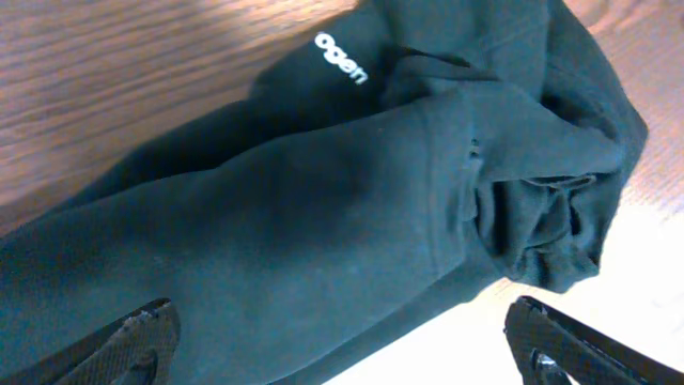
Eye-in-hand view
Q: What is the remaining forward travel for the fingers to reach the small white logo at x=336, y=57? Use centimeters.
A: About 12.3 centimeters.
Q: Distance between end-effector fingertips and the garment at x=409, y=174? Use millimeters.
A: About 80 millimeters.
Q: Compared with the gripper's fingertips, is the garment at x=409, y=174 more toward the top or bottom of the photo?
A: Top.
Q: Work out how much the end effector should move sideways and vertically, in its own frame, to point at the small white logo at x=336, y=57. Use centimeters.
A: 0.4 centimeters left; 5.6 centimeters up.
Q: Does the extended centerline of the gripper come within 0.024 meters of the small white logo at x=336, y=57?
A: No.
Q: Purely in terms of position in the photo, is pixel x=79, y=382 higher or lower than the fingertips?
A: Lower.
